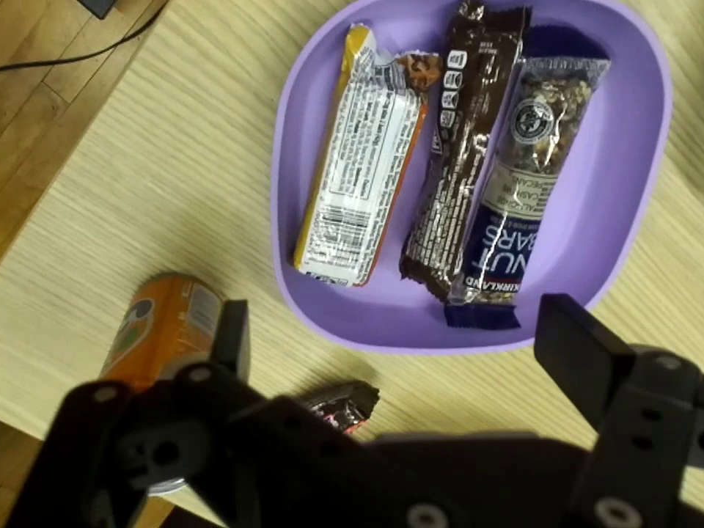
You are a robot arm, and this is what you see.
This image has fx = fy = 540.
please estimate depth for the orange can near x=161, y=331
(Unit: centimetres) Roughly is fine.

25 centimetres

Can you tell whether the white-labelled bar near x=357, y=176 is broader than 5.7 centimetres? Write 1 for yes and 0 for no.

0

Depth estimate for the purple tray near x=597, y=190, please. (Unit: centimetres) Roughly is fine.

28 centimetres

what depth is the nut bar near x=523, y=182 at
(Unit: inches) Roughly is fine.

10 inches

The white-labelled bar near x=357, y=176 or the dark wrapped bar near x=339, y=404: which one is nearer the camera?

the white-labelled bar

